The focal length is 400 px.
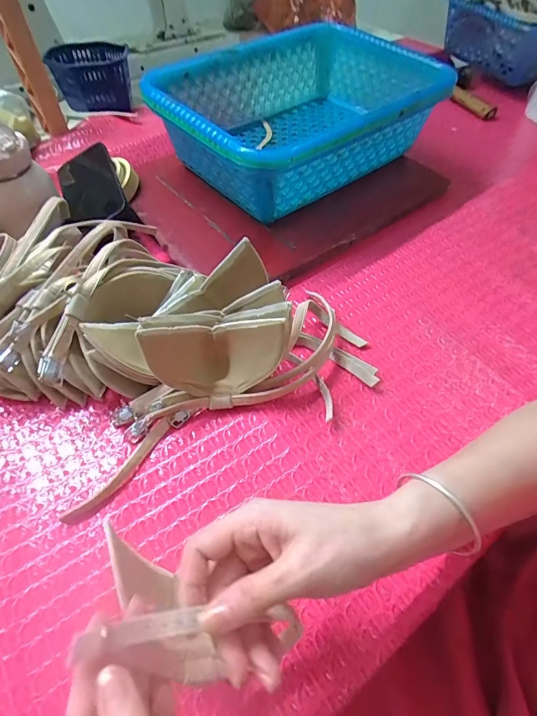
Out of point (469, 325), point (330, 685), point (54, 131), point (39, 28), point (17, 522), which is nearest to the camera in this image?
point (330, 685)

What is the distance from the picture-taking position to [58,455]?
352mm

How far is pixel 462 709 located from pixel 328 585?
0.236 m

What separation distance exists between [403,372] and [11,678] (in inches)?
15.04

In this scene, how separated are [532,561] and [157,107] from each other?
617 millimetres

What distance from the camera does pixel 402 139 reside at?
0.556 m

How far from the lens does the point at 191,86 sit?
0.564 meters

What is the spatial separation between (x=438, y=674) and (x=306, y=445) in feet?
0.696

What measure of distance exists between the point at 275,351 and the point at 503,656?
30.7 cm

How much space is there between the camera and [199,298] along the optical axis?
379mm

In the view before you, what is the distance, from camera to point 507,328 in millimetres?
432

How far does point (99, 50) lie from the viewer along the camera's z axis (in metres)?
0.645

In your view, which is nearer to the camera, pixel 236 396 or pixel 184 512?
pixel 184 512

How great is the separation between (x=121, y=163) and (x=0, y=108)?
0.231 metres

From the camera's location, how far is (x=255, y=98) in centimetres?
64.1

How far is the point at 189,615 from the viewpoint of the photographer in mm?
195

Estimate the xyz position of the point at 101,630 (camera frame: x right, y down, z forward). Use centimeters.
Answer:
(-7.6, 12.4, 18.4)

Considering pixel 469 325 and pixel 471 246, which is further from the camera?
pixel 471 246

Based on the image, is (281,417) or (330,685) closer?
(330,685)

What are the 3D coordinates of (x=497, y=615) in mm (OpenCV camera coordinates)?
(194, 218, 342)

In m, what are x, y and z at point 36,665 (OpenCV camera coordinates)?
(-0.150, 0.199, 0.261)

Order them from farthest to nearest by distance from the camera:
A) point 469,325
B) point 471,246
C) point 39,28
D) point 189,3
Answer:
point 189,3 > point 39,28 > point 471,246 > point 469,325

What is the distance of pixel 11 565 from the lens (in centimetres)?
29.4
